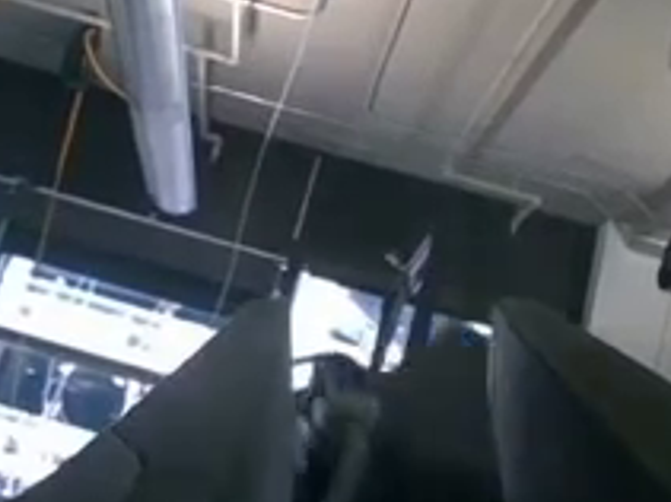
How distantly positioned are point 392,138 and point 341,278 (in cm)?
56.0

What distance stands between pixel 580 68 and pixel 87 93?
6.295 feet

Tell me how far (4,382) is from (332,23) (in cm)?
171.8

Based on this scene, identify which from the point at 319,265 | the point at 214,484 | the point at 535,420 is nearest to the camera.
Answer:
the point at 214,484

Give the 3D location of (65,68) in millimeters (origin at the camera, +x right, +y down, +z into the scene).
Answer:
(-1025, -694, 3838)

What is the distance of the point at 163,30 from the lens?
8.824ft

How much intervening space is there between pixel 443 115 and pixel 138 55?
1.226m

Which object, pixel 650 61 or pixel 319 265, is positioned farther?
pixel 319 265

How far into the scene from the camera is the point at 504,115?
11.438 feet

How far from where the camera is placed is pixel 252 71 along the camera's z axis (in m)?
3.613

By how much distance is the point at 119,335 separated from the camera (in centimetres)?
376.9

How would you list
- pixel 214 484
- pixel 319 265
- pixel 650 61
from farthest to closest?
pixel 319 265, pixel 650 61, pixel 214 484

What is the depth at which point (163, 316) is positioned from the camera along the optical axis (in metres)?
3.805

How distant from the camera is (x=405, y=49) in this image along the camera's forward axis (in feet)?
10.695

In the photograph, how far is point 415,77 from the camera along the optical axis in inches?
133.34

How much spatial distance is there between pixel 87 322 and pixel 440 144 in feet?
4.728

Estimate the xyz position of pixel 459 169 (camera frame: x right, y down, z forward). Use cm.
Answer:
(46.5, -31.0, 387.8)

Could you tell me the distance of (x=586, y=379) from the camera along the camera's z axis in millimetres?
86

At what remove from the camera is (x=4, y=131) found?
3.915 meters

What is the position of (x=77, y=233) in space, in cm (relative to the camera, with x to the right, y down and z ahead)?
(-96.4, -6.9, 384.2)

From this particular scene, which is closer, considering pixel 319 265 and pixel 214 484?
pixel 214 484

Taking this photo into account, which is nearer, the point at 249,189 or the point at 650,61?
the point at 650,61

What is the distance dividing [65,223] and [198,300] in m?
0.580
